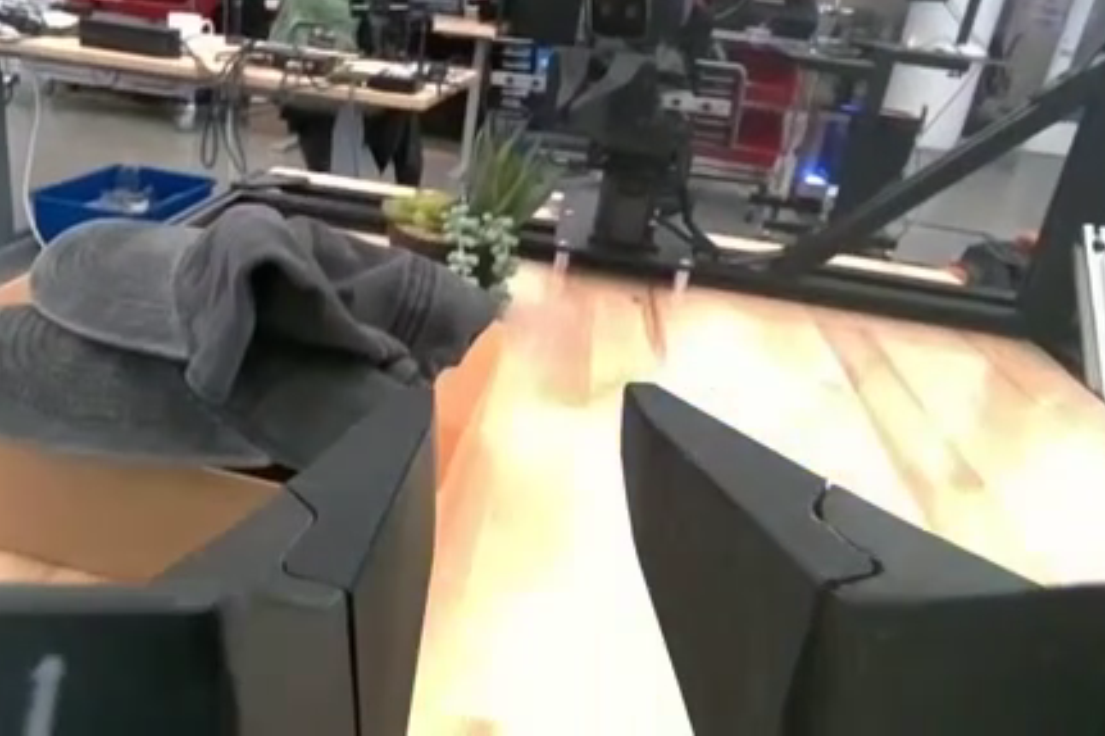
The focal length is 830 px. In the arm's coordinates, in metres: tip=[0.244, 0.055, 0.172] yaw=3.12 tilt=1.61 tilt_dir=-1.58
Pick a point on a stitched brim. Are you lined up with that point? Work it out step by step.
Stitched brim: at (106, 270)
Where the gripper would land if lowered straight down: below the image
Offset right in the image: about -0.143 m
Offset up in the image: about 0.207 m
Image right, in the arm's axes = (cos(yaw), sin(yaw)) = (cos(3.12), sin(3.12)) = (-1.000, 0.022)
Image up, in the arm's axes = (-sin(yaw), cos(yaw)) = (-0.022, -1.000)
Move = offset right * image right + offset up * image up = -0.143 * (-1.000, 0.022) + 0.207 * (-0.022, -1.000) = (0.138, -0.210) m
New position = tip + move = (0.244, 0.055) + (0.138, -0.210) = (0.382, -0.155) m
Distance to move = sqrt(0.138^2 + (-0.210)^2) = 0.251 m
Lined up (within 0.02 m)? 0.251 >= 0.02, so no
